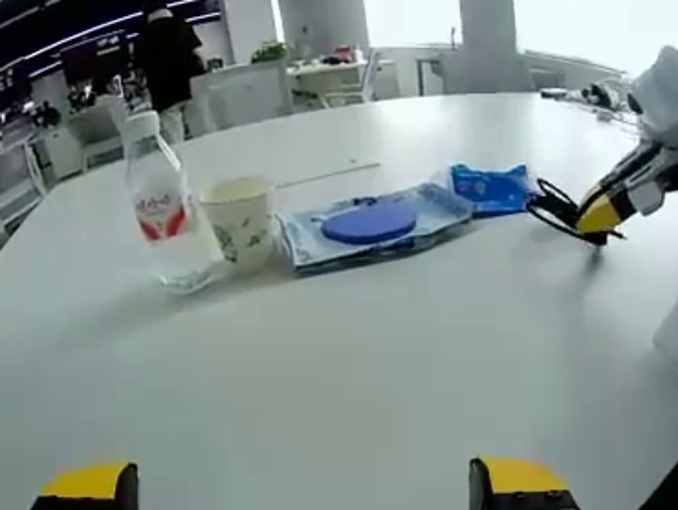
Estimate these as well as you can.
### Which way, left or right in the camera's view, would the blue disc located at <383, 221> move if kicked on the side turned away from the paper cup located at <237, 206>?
left

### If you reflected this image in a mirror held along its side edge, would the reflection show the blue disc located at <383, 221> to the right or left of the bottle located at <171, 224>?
left

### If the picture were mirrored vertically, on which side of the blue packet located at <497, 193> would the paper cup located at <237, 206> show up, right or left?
left

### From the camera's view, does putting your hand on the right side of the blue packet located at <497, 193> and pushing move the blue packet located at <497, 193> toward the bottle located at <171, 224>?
yes

